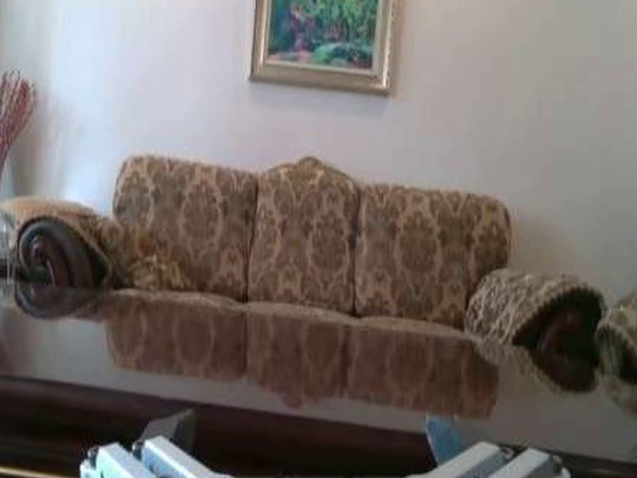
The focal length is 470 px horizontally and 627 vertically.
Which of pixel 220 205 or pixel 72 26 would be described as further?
pixel 72 26

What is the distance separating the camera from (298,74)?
274.3 cm

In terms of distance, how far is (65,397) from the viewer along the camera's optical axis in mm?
577

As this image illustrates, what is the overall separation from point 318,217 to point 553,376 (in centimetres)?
148.3

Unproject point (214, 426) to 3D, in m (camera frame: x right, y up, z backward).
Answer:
(-0.132, -0.179, -0.581)

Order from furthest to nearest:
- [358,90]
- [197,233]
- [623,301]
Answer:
[358,90] → [197,233] → [623,301]

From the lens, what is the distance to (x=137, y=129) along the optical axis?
2734 mm

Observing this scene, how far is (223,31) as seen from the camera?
2754mm

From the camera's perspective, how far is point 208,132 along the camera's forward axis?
2.738 m

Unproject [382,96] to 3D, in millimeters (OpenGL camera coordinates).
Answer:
(355, 609, -2756)

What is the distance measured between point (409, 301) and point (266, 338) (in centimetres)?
142.1

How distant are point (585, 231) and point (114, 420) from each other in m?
2.781

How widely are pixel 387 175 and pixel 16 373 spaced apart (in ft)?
7.640

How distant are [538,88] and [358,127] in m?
1.006

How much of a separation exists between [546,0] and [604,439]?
257.5 cm

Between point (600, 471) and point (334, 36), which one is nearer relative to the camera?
point (600, 471)

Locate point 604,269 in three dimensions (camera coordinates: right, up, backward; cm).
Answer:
(158.0, -13.0, -273.2)

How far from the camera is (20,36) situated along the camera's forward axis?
274.0 centimetres

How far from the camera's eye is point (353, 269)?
239.4cm

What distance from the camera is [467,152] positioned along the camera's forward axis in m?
2.749

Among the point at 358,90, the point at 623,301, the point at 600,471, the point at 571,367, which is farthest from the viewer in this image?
the point at 358,90

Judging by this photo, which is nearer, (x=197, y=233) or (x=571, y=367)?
(x=571, y=367)

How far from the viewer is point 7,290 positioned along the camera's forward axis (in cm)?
119.4
